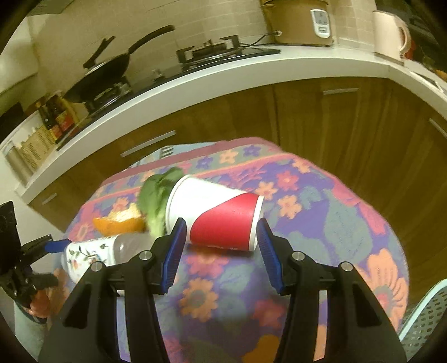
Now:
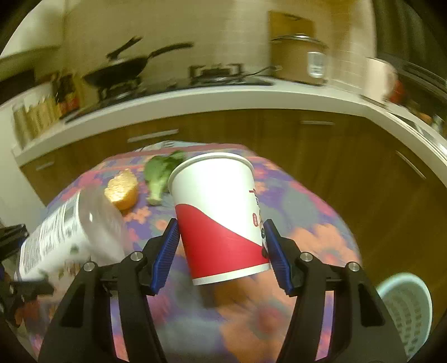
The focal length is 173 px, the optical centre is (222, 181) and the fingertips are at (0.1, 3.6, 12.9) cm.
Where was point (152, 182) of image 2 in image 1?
[149, 217]
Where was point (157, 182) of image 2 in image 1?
[154, 217]
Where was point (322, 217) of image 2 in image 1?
[375, 240]
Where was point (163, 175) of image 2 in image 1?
[161, 207]
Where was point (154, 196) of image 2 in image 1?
[154, 234]
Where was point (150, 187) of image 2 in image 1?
[148, 225]
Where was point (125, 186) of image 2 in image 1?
[123, 220]
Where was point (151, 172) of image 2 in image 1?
[147, 201]
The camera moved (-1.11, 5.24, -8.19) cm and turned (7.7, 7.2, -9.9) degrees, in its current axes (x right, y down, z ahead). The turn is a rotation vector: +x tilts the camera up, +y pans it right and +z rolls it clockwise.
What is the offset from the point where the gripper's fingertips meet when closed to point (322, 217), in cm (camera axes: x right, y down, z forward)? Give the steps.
Match in image 1: (375, 240)
Lens distortion: too large to triangulate
Estimated depth ≈ 20.6 cm
Right of the camera ≈ 13.8 cm
Down from the camera ≈ 4.9 cm
Offset = (right, down, depth) - fingertips = (13.8, 4.9, 20.6) - (0.1, 3.6, 12.9) = (13.7, 1.3, 7.7) cm
Between the fingers? no
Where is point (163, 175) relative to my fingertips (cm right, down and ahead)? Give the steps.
Match in image 1: (161, 207)
Lens distortion: small
Without the rotation = (161, 207) rotated by (-7.7, -7.2, 9.9) degrees = (127, 220)
Parallax in y = 220 - 175 = 45 px
Pixels from centre = 220 - 181 = 39 px
Depth = (focal length × move down - pixels from centre × move ahead) / parallax = (173 × 5.24 - 39 × (-8.19)) / 45 = (906.52 - (-319.41)) / 45 = 1225.93 / 45 = 27.2 cm
Right of the camera ≈ -9.8 cm
Down from the camera ≈ -1.1 cm
Offset = (right, down, depth) - fingertips = (-9.8, -1.1, 27.2) - (0.1, 3.6, 12.9) = (-9.9, -4.7, 14.3) cm
Between the fingers? no
